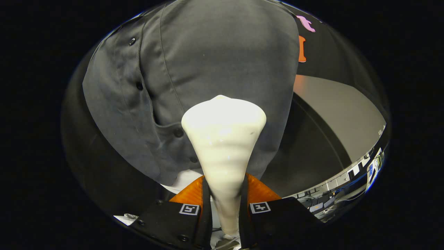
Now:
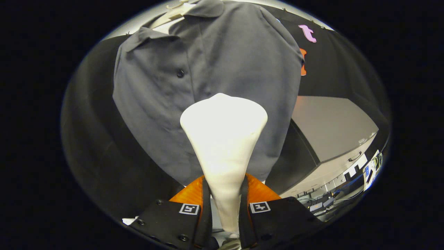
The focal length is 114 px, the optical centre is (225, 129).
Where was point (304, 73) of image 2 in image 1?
[303, 60]
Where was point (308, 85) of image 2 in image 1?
[309, 71]
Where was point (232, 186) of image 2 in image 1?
moved
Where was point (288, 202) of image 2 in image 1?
on the gripper
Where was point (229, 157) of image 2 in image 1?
moved
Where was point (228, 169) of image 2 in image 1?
moved
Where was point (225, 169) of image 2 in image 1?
moved
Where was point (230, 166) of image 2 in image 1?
moved
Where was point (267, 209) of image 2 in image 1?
on the gripper
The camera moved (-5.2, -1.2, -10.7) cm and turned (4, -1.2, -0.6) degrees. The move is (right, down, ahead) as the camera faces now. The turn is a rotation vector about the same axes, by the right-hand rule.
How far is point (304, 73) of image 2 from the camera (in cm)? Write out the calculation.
In image 1: (303, 60)
Lens distortion: too large to triangulate
Depth by eye: about 74.0 cm
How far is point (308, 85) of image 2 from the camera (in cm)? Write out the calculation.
In image 1: (309, 71)
Lens distortion: too large to triangulate
Depth by eye: about 81.0 cm
